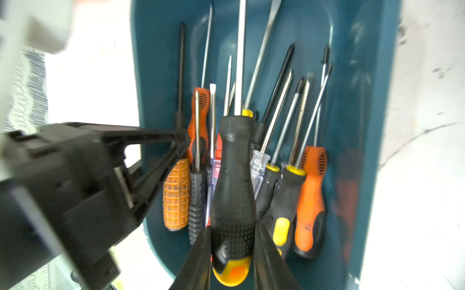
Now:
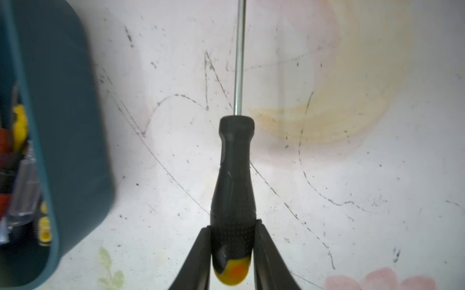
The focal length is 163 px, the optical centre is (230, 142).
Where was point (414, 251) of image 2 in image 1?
out of view
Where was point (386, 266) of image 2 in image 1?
out of view
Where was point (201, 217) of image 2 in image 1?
out of view
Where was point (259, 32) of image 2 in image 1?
out of view
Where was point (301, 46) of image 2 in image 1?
out of view
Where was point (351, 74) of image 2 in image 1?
out of view
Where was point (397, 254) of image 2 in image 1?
out of view
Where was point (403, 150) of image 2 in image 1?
out of view
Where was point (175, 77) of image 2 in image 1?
out of view
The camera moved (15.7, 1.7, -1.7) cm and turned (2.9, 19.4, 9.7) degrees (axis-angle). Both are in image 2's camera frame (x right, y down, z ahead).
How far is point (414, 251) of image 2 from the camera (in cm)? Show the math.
Same point in image 1: out of view, so can't triangulate
Estimated depth ≈ 15.2 cm
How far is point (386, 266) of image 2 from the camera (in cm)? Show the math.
Same point in image 1: out of view, so can't triangulate
Estimated depth ≈ 15.7 cm
